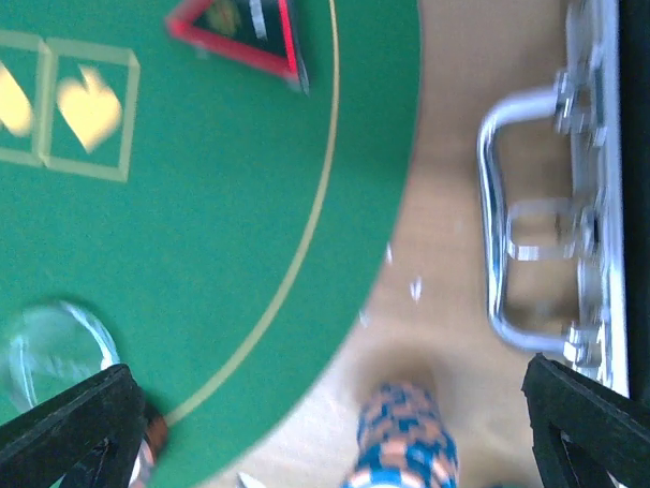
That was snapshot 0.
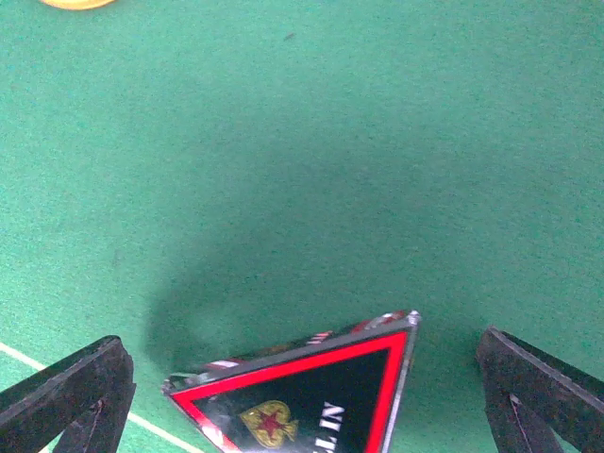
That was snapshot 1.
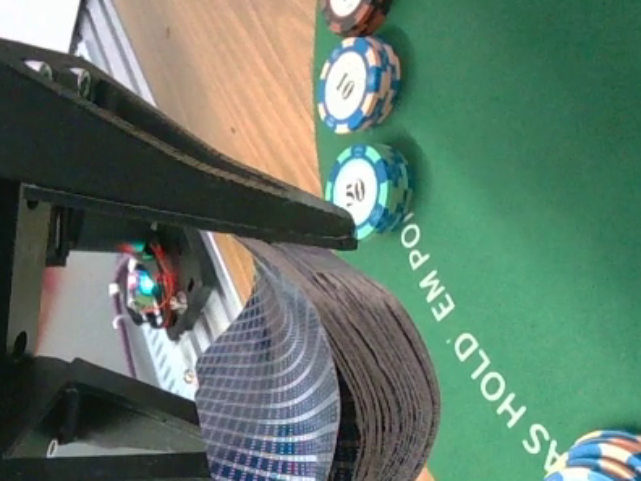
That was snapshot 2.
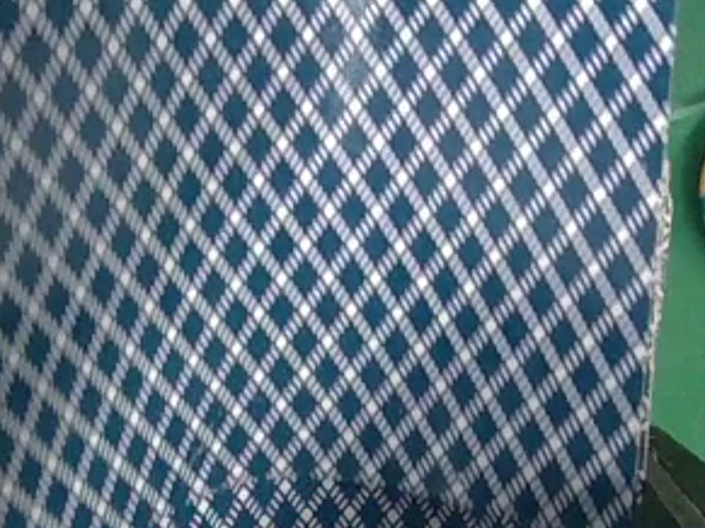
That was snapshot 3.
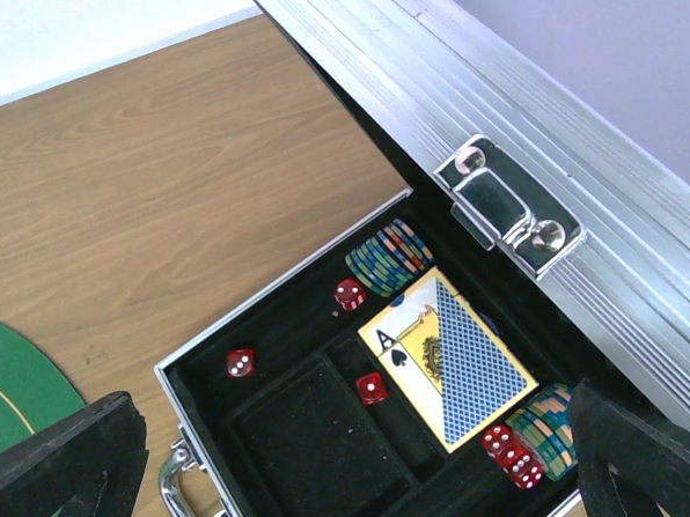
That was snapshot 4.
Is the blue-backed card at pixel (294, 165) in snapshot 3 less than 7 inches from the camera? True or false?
true
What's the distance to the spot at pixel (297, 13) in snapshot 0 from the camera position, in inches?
The camera is 7.2 inches from the spot at pixel (297, 13) in snapshot 0.
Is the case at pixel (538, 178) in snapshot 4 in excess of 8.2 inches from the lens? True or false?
false
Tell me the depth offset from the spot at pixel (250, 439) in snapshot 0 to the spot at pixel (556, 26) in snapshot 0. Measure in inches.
Estimated -1.5 inches.
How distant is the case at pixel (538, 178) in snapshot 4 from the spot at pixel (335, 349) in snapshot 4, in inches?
It's about 8.9 inches.
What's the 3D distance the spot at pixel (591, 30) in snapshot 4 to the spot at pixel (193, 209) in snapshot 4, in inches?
Roughly 12.1 inches in a straight line.
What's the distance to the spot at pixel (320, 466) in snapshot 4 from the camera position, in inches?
It's roughly 10.8 inches from the lens.
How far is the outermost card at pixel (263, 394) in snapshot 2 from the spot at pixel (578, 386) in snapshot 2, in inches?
Best guess: 5.0 inches.
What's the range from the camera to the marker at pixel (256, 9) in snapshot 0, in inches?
It's about 6.9 inches away.
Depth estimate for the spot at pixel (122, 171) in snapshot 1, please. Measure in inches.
About 4.1 inches.
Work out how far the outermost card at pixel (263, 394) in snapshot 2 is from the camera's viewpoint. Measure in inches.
I'd estimate 4.5 inches.
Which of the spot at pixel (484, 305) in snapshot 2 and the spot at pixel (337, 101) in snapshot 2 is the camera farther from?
The spot at pixel (337, 101) in snapshot 2 is the more distant one.
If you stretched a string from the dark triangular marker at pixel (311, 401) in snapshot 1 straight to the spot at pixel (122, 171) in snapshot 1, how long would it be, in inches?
They're about 3.2 inches apart.
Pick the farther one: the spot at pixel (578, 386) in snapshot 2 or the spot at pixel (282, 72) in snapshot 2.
The farther one is the spot at pixel (282, 72) in snapshot 2.
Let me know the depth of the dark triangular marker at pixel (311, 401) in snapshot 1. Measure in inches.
3.6 inches or so.
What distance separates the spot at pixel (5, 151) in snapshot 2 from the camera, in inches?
3.9 inches from the camera.
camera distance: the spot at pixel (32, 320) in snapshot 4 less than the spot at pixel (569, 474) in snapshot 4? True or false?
false
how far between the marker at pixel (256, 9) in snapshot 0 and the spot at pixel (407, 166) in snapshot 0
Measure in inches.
Around 3.6 inches, point to point.
